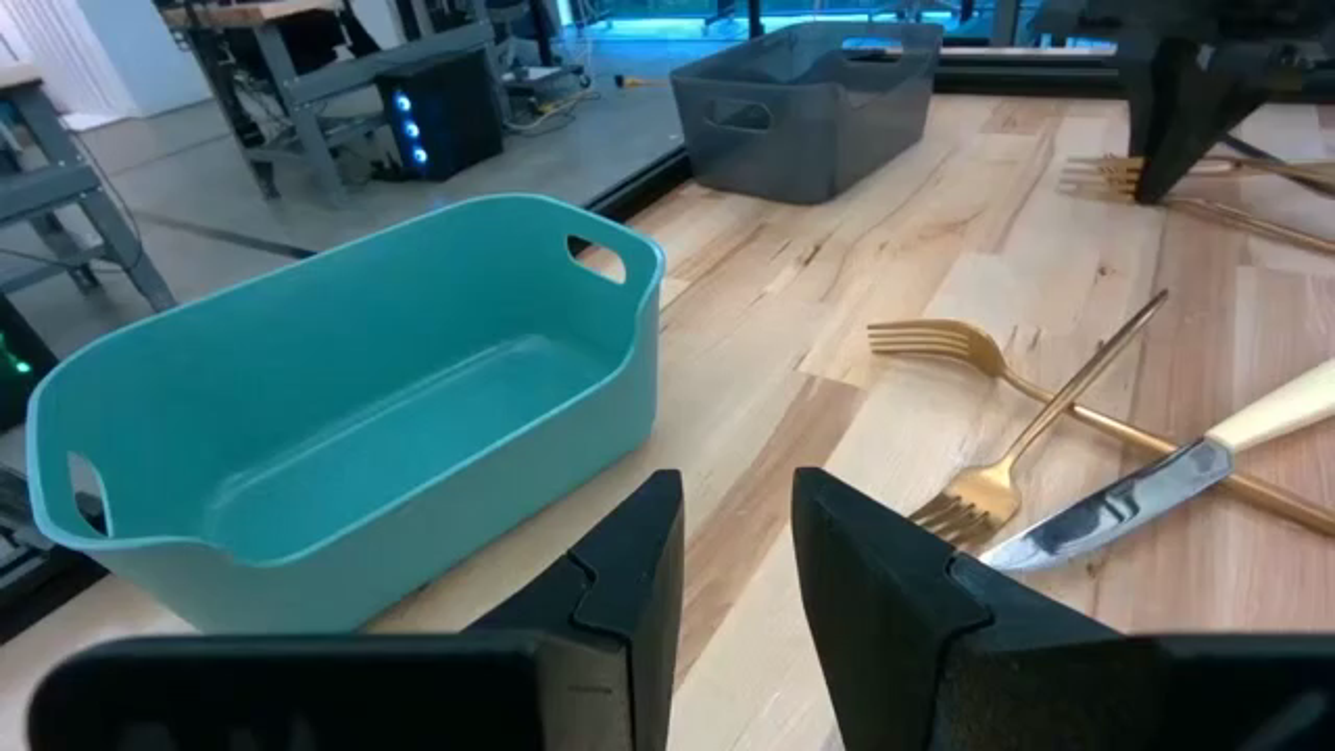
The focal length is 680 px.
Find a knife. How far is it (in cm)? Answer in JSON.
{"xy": [1142, 497], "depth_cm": 22.1}
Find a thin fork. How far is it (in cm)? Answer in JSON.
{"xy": [975, 503], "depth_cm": 24.2}
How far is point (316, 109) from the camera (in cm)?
286.1
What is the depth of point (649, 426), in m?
0.28
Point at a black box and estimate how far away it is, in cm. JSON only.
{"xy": [439, 92], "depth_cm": 303.6}
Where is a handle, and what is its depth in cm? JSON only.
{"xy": [1296, 405], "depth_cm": 24.6}
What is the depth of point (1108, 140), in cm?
50.0
